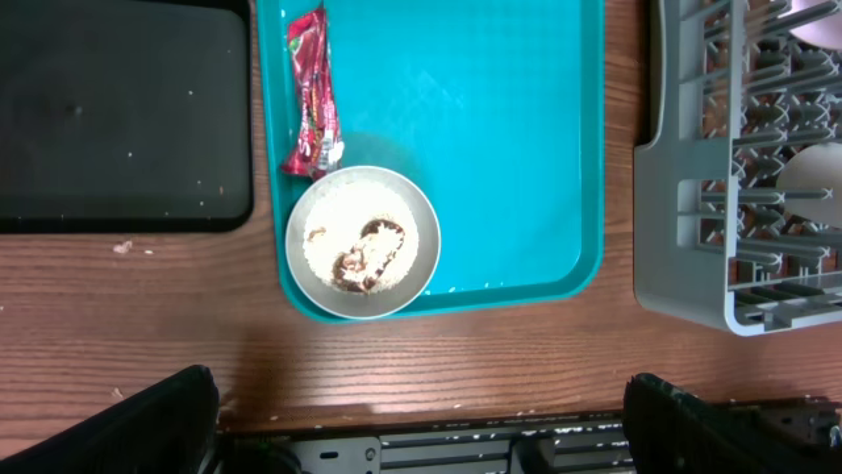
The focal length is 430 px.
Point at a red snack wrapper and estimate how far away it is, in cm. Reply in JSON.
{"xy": [313, 158], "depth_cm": 32.9}
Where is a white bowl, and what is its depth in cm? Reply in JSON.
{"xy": [349, 304], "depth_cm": 34.6}
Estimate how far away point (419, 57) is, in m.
0.372
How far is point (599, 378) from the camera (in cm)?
44.7
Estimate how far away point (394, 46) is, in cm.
36.6
